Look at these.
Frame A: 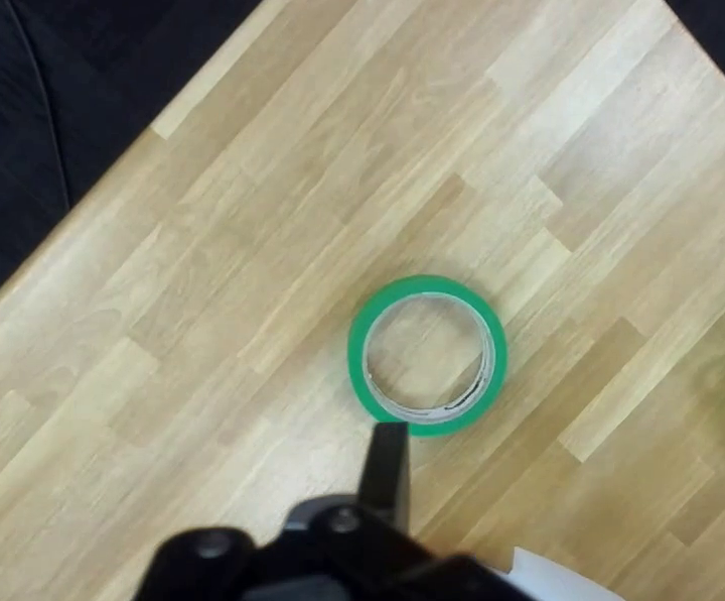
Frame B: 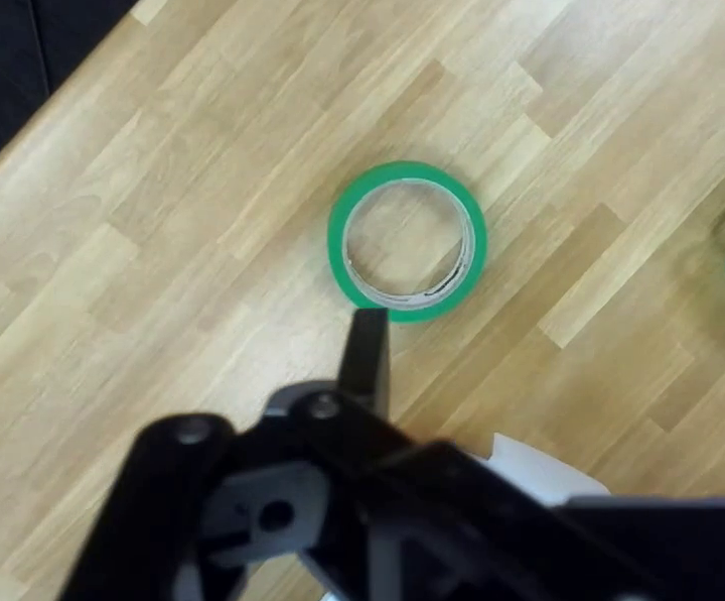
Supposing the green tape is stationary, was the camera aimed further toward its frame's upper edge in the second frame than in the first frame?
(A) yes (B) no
(B)
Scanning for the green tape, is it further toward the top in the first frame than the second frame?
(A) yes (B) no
(B)
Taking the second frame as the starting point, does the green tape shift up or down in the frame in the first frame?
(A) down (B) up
(A)
